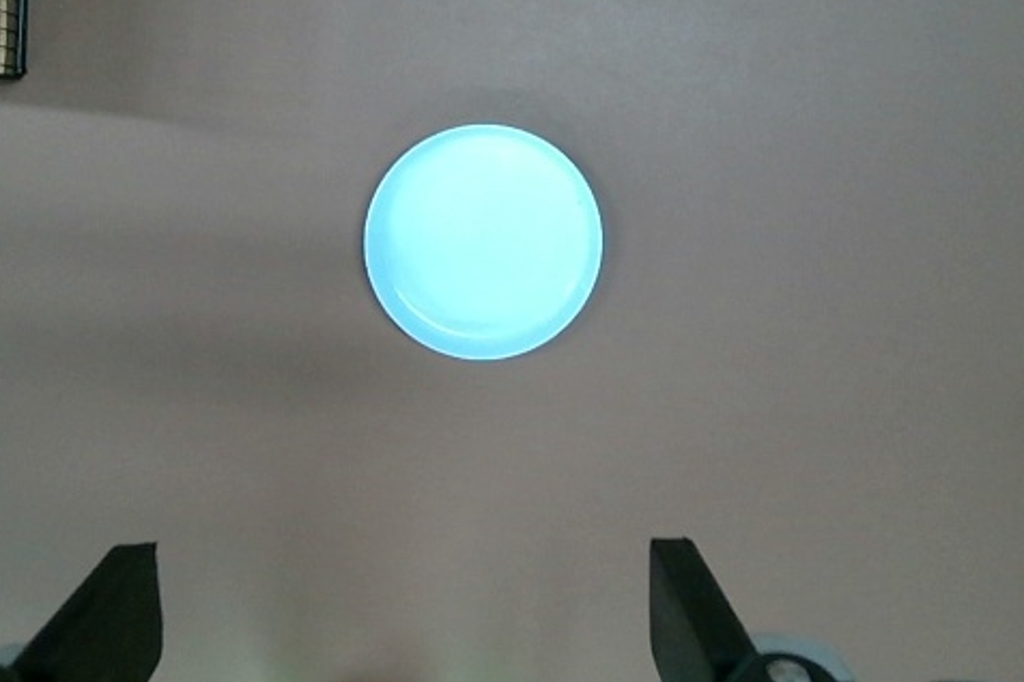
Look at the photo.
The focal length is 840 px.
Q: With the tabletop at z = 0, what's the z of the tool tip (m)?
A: 0.505m.
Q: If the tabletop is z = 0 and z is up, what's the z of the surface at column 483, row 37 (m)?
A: 0.000m.
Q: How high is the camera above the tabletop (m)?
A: 0.657m.
